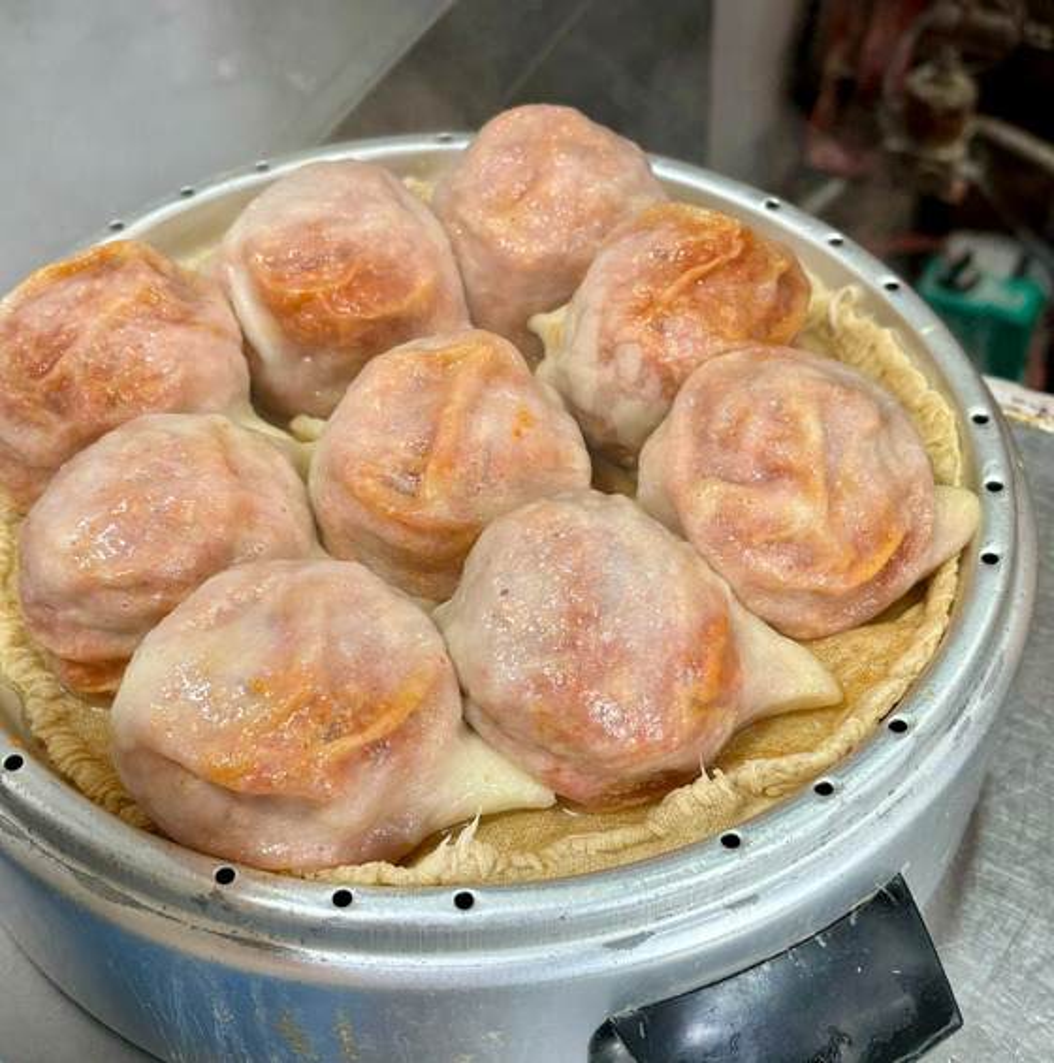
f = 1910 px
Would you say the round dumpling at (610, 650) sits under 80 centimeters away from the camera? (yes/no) yes
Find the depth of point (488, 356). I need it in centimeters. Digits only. 50.6
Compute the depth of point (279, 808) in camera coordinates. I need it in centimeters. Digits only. 44.5
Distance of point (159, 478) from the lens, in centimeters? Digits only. 48.4
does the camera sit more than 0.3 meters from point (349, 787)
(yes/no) yes
